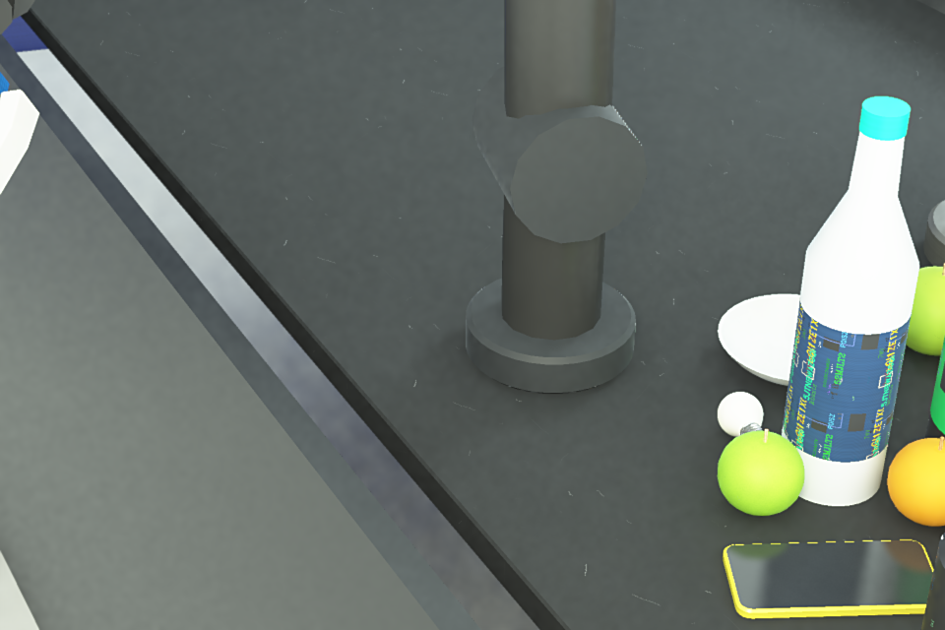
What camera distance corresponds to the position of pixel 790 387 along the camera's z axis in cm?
119.7

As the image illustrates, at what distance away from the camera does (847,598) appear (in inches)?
44.07

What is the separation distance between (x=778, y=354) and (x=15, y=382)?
3.075 feet

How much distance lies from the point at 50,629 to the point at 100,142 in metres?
1.513

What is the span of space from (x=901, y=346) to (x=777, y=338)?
238 mm

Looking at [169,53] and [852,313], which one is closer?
[852,313]

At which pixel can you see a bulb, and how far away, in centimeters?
(740,413), 125.8 centimeters

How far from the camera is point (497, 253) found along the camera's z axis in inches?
59.30

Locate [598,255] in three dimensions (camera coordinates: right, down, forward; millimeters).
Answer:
(99, -47, 1309)

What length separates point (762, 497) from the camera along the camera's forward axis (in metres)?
1.171

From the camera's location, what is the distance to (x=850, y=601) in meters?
1.116

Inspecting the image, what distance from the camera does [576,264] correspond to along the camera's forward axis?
1294mm

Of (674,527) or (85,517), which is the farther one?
(85,517)

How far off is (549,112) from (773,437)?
0.284 m

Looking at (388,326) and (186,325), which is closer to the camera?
(186,325)

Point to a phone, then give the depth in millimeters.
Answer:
[828,578], 1136 millimeters

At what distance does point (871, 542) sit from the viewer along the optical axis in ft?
3.827

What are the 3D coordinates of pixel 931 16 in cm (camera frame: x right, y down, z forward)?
(53.9, -35.1, 196.5)

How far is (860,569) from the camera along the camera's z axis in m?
1.143
